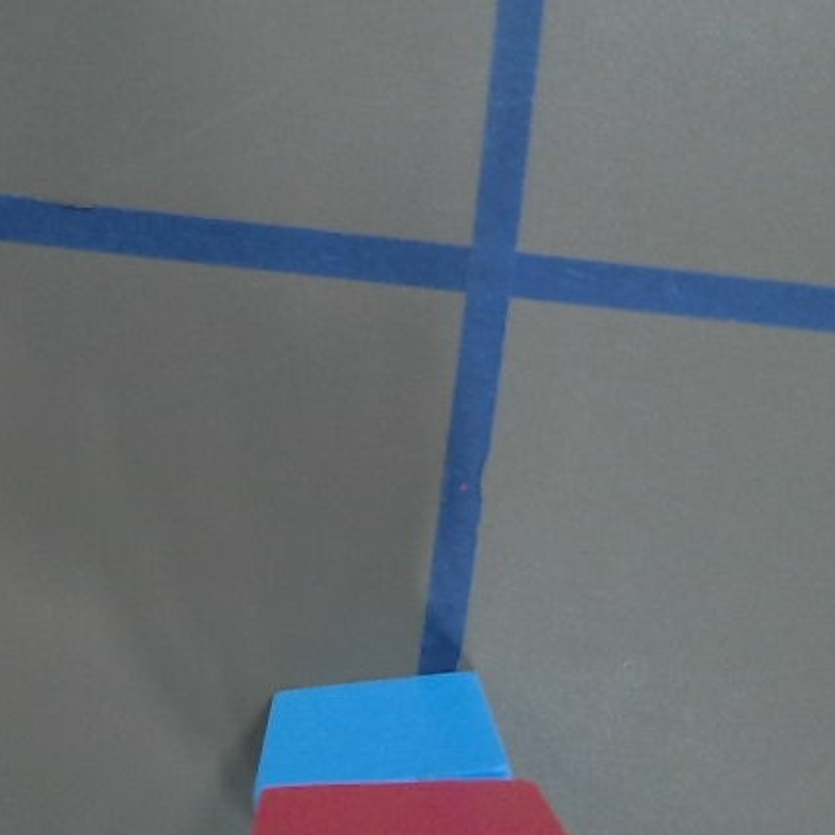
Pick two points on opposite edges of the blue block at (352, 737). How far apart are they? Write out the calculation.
True span ≈ 4.7 cm
Opposite edges: (265, 746), (493, 724)
Span in pixels = sqrt((493 - 265)^2 + (746 - 724)^2) = 229 px
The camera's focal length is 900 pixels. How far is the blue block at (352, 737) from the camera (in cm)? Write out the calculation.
Distance from the camera = focal length * true span / span in pixels = 900 * 4.7 / 229 = 18.5 cm
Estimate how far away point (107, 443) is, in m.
0.207
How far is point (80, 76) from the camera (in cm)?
19.5
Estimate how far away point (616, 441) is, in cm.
20.8
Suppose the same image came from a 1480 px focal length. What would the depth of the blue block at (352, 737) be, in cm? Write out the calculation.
Distance from the camera = focal length * true span / span in pixels = 1480 * 4.7 / 229 = 30.4 cm
